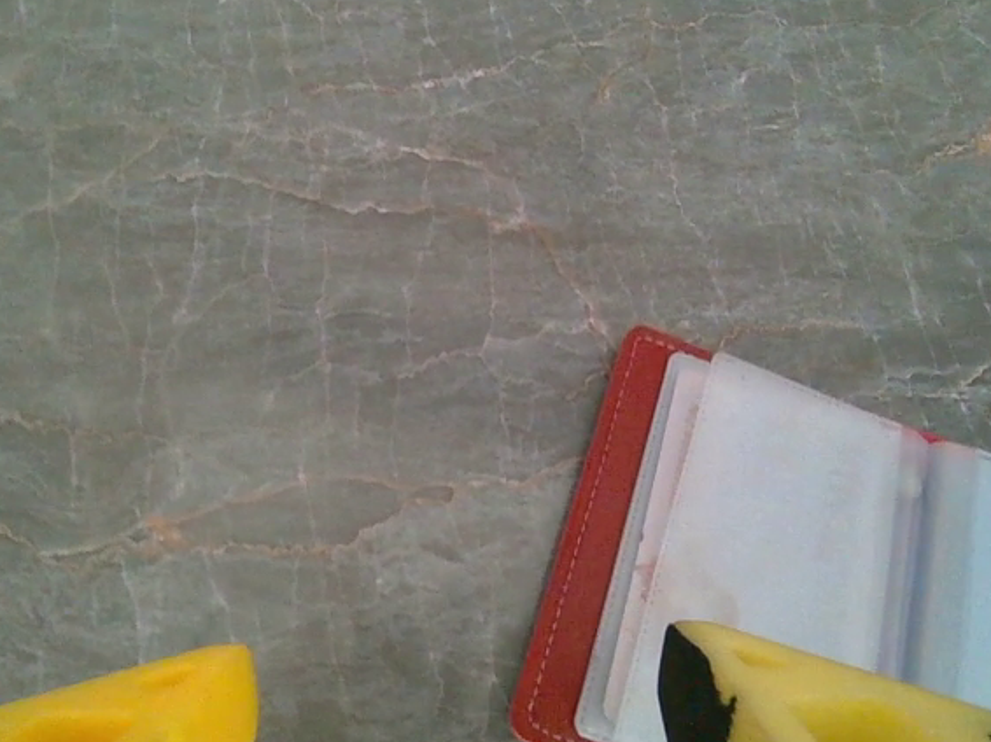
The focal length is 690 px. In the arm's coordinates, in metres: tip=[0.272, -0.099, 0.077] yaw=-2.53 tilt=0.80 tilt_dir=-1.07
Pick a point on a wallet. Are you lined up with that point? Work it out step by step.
Wallet: at (746, 501)
Where the gripper would land, going straight down: (429, 655)
Offset right in the picture ≈ 0.075 m
Offset up in the picture ≈ 0.034 m
Picture right, in the arm's axes = (cos(yaw), sin(yaw)) = (cos(-2.53), sin(-2.53)) = (-0.819, -0.574)
Picture up, in the arm's axes = (-sin(yaw), cos(yaw)) = (0.574, -0.819)
Move = offset right · picture right + offset up · picture up = 0.075 · (-0.819, -0.574) + 0.034 · (0.574, -0.819) = (-0.042, -0.071) m
New position = tip + move = (0.272, -0.099) + (-0.042, -0.071) = (0.230, -0.170) m
Distance to move = √((-0.042)² + (-0.071)²) = 0.082 m
Lined up (within 0.02 m)? 0.082 ≥ 0.02, so no
